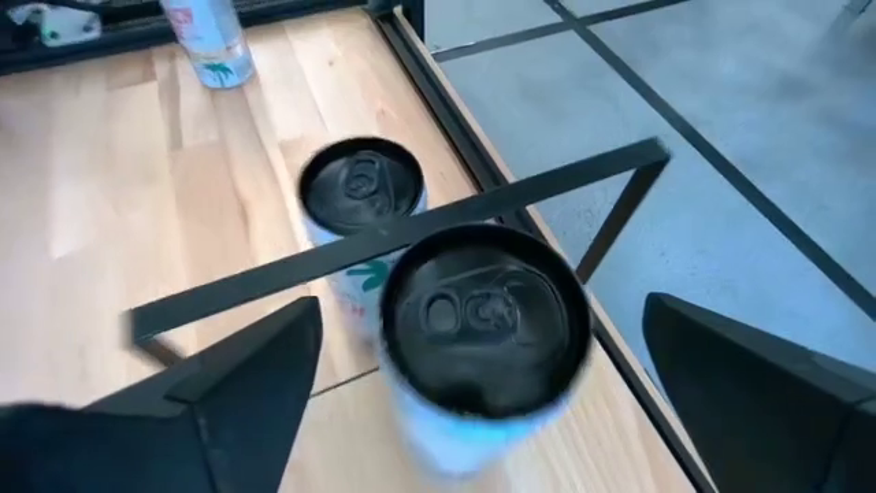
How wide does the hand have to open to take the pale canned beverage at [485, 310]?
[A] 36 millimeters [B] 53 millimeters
[B] 53 millimeters

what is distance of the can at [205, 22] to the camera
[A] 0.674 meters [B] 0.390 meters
[B] 0.390 meters

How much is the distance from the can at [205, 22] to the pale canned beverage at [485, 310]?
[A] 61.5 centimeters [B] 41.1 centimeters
[B] 41.1 centimeters

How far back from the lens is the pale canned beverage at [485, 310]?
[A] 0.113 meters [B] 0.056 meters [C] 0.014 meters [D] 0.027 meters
[A] 0.113 meters

